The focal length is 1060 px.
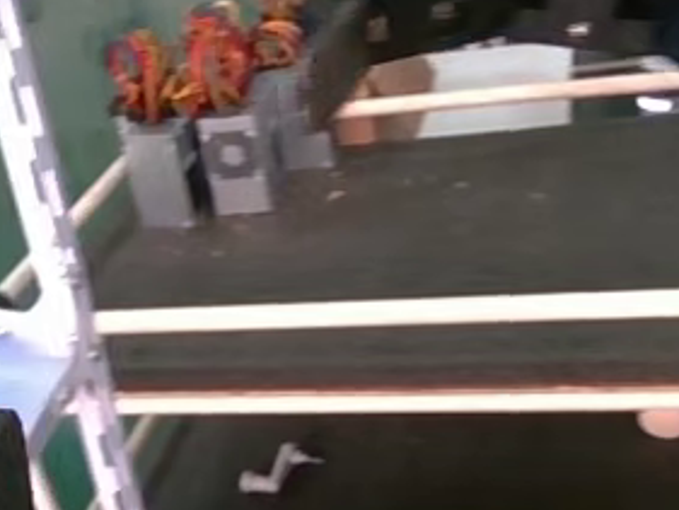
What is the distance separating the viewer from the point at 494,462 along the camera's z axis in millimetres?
1624

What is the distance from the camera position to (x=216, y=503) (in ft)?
5.321

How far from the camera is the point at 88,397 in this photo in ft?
2.208

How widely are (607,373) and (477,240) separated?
0.317 metres

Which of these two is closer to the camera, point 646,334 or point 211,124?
point 646,334

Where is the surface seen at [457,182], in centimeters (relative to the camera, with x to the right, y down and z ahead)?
(17.2, -10.3, 158.3)

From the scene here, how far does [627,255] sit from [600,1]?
40.77 inches

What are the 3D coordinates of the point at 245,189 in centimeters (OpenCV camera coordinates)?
(-14.4, -9.5, 160.7)

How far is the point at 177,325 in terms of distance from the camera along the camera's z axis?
1254 mm

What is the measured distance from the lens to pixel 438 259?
53.78 inches

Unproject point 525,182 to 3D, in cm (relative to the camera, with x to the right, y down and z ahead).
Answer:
(26.7, -10.1, 155.5)

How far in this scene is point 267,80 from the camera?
164.5cm

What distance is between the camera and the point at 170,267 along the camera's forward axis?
1.458m

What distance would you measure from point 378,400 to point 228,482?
55.7cm

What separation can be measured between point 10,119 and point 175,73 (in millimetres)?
1023

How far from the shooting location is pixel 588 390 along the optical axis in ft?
3.750

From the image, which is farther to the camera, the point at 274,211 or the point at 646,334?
the point at 274,211

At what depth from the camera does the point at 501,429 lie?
1.703 metres

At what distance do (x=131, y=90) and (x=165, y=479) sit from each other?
62.3cm

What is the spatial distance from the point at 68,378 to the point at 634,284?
0.797 meters
